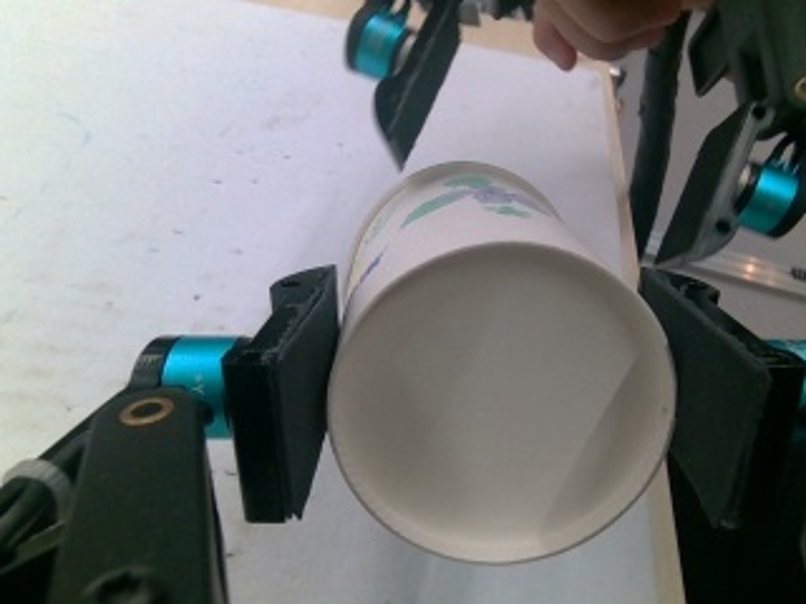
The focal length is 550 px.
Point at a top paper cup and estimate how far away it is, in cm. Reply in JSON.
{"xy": [502, 396], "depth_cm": 8.6}
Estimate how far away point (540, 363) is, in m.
0.085
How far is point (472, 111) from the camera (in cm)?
37.7
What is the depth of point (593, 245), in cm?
30.3
